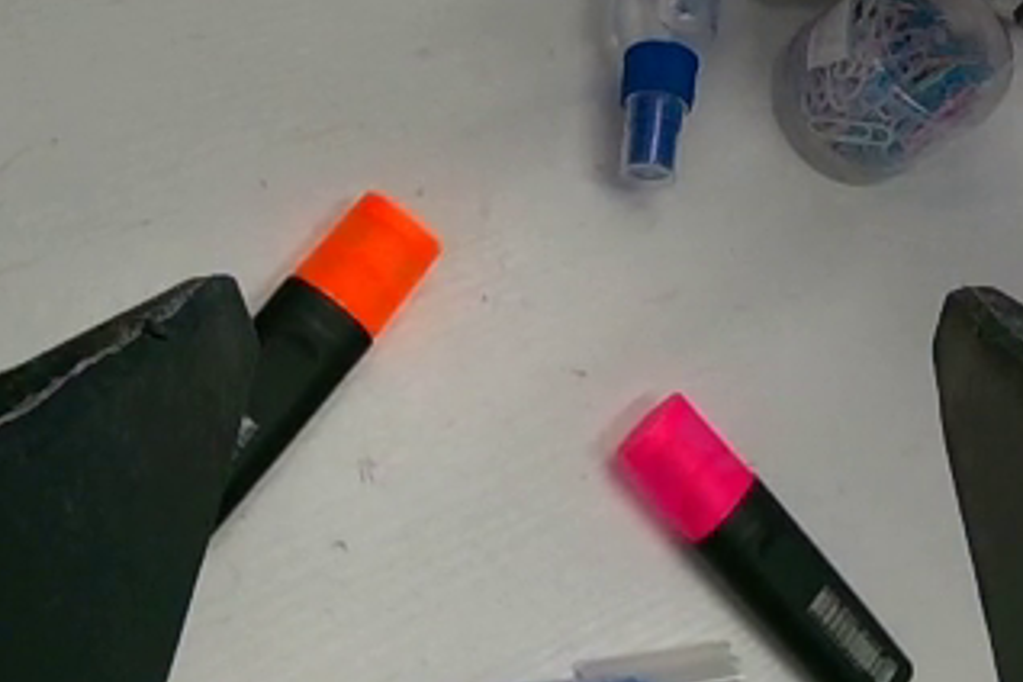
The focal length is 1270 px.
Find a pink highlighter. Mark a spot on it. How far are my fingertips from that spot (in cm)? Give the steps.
Where the fingertips would meet: at (586, 312), depth ≈ 14.9 cm
Pink highlighter: at (680, 464), depth ≈ 34.1 cm
Forward = object depth − fingertip depth = 34.1 − 14.9 = 19.2 cm
Right of the fingertips ≈ 1.8 cm
Down from the fingertips ≈ 6.3 cm
Straight-line distance = √(forward² + right² + down²) = √(19.2² + 1.8² + 6.3²) = 20.3 cm
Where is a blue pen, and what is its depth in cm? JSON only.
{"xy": [667, 680], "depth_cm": 33.4}
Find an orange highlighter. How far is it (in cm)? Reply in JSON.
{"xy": [316, 326], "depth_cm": 31.3}
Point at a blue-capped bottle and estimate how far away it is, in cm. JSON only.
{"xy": [667, 11], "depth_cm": 38.2}
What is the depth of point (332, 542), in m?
0.312
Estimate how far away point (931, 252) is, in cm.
42.6
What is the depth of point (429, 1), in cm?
37.9
